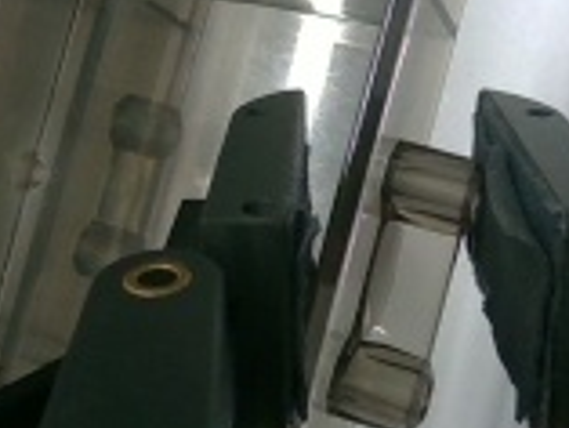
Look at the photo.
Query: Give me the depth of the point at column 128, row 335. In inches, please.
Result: 2.7 in
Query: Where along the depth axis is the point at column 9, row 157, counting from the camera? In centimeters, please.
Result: 12.9 cm
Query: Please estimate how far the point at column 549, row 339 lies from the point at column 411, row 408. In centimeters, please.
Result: 2.3 cm
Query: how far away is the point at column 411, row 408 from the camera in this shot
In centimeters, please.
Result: 9.6 cm
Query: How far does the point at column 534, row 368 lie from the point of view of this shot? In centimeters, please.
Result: 8.2 cm
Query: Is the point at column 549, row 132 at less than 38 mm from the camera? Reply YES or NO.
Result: NO
